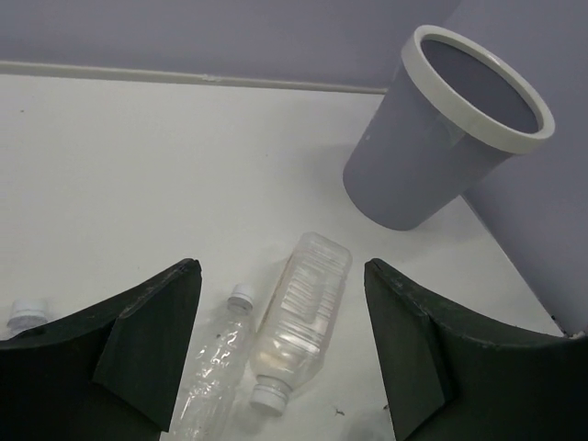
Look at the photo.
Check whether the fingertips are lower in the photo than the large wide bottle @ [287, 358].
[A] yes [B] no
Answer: B
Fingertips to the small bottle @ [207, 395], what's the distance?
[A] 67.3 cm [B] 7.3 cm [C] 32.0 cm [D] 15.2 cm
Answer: C
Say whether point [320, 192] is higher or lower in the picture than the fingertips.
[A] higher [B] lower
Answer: A
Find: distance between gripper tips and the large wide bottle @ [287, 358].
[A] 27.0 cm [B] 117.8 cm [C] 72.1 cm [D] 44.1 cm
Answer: A
